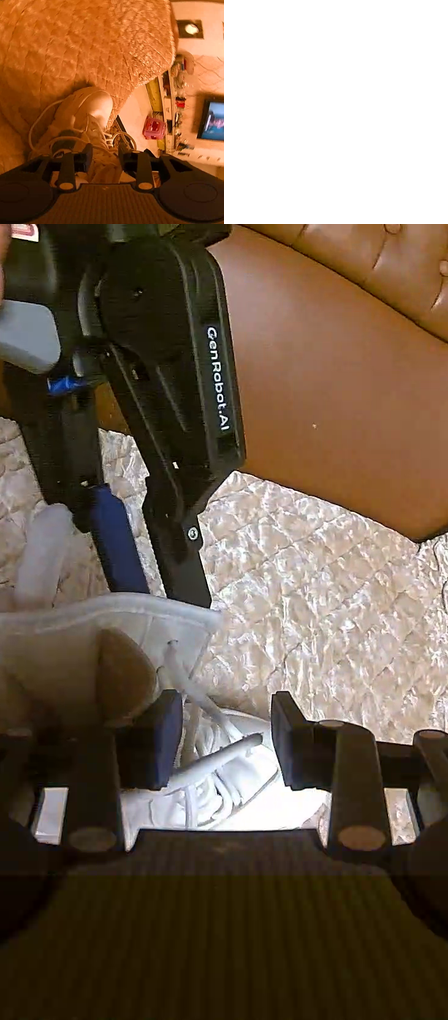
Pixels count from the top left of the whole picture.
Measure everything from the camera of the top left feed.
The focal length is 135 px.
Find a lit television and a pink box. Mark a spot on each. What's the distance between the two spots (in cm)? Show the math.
Lit television: pixel (219, 120), depth ≈ 173.2 cm
Pink box: pixel (154, 129), depth ≈ 185.6 cm
Gap across the image ≈ 127.2 cm
Depth gap = 185.6 - 173.2 = 12.4 cm
Distance = √(gap across the image² + depth gap²) = √(127.2² + 12.4²) = 127.8 cm
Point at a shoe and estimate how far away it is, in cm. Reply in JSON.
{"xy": [83, 118], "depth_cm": 26.2}
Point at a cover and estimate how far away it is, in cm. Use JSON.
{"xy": [50, 42], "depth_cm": 24.5}
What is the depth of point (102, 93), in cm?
32.6
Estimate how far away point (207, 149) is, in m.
2.504
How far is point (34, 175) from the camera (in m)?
0.063
